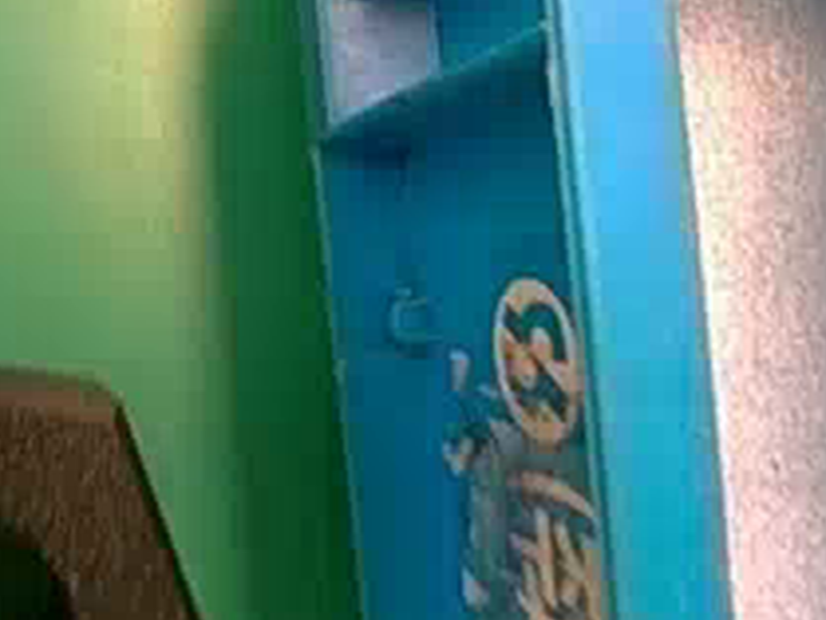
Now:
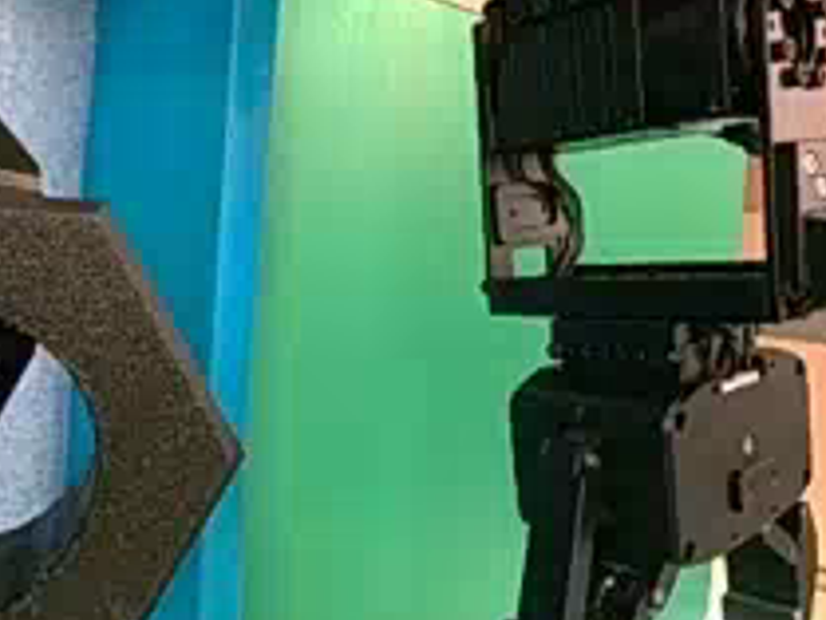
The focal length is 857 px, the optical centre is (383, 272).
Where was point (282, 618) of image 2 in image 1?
out of view
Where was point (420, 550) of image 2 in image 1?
out of view
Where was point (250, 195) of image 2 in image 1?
out of view
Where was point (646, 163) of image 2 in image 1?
out of view
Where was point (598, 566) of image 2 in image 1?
out of view
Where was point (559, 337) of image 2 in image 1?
out of view
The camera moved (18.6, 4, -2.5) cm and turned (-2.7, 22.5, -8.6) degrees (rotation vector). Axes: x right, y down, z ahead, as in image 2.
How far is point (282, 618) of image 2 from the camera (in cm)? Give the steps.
Match in image 1: out of view, so can't triangulate
Estimated depth ≈ 47.6 cm
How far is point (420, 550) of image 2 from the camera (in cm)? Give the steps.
Match in image 1: out of view, so can't triangulate
Estimated depth ≈ 56.3 cm
